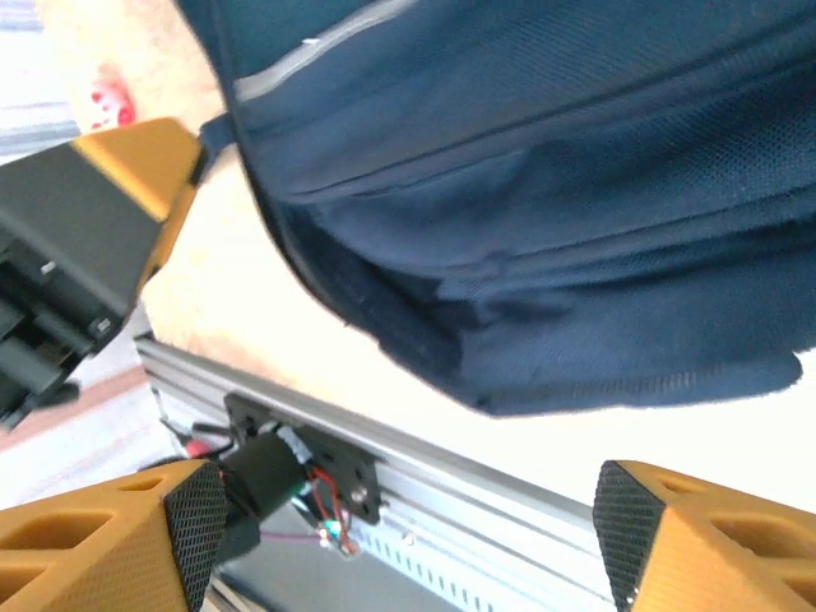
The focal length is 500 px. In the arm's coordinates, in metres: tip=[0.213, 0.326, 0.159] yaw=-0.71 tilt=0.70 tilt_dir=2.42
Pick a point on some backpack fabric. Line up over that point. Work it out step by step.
Backpack fabric: at (553, 196)
Spot straight below the gripper: (658, 263)
Error right in the image ≈ -0.022 m
Error up in the image ≈ 0.035 m
Image right, in the arm's axes = (cos(yaw), sin(yaw)) = (cos(-0.71), sin(-0.71)) = (0.758, -0.652)
Image up, in the arm's axes = (-sin(yaw), cos(yaw)) = (0.652, 0.758)
Move = error right × image right + error up × image up = -0.022 × (0.758, -0.652) + 0.035 × (0.652, 0.758) = (0.006, 0.041) m
Target = tip + move = (0.213, 0.326) + (0.006, 0.041) = (0.219, 0.367) m
Length of the move = √(0.006² + 0.041²) = 0.041 m
Lined up already (within 0.02 m)? 0.041 ≥ 0.02, so no
